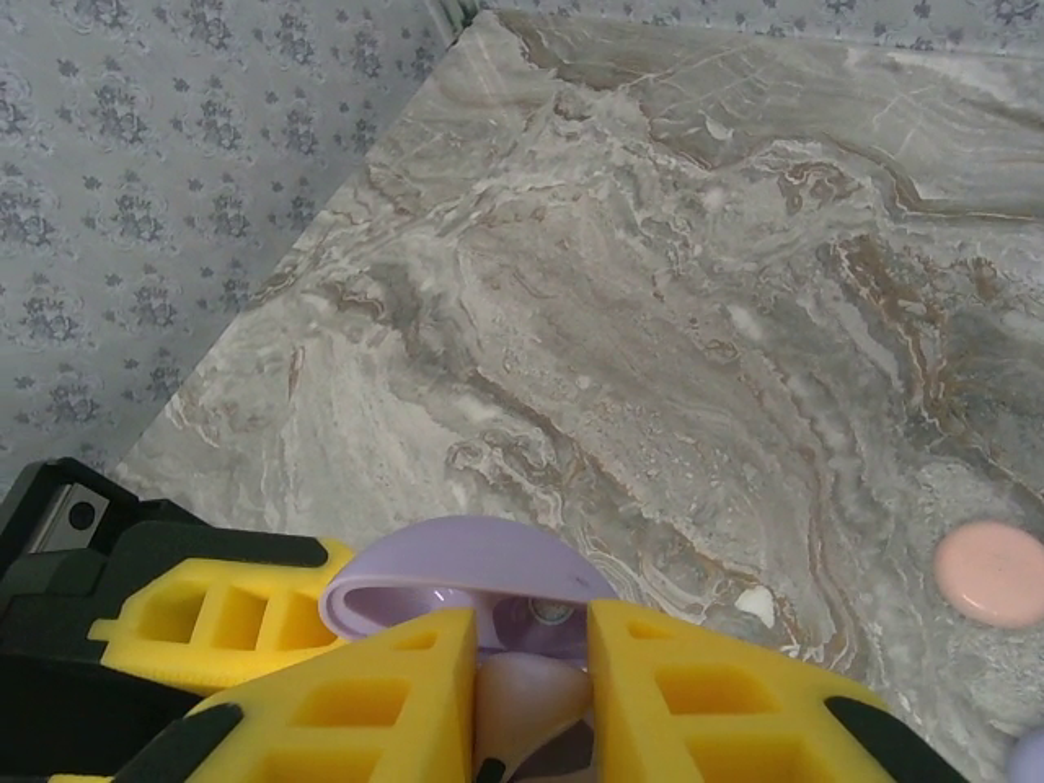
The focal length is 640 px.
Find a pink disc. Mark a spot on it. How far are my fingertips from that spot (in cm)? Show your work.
Where the fingertips would meet: at (531, 633), depth ≈ 9.3 cm
Pink disc: at (987, 561), depth ≈ 30.1 cm
Ahead = object depth − fingertip depth = 30.1 − 9.3 = 20.8 cm
Right of the fingertips ≈ 22.0 cm
Down from the fingertips ≈ 4.6 cm
Total distance = √(ahead² + right² + down²) = √(20.8² + 22.0² + 4.6²) = 30.6 cm
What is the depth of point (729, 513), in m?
0.371
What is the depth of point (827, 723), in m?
0.059
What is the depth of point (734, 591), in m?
0.352
